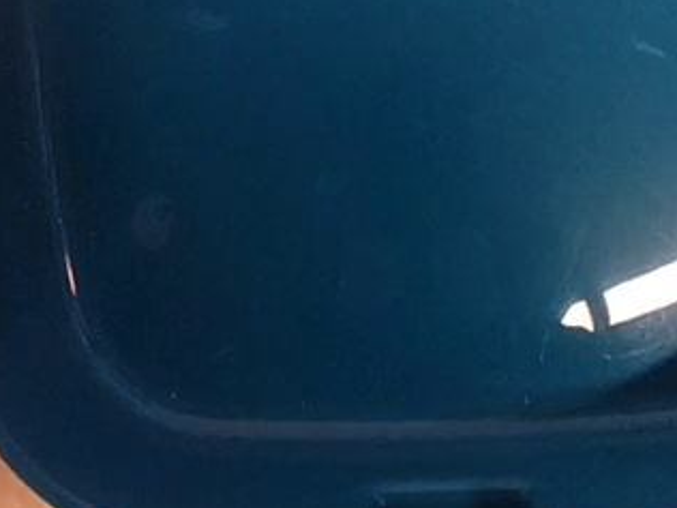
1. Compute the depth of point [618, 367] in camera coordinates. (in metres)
0.092 metres.
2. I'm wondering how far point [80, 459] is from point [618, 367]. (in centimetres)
6.7 centimetres.
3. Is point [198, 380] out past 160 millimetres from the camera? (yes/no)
No.
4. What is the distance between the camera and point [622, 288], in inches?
3.6 inches.
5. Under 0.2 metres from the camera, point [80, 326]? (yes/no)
Yes.
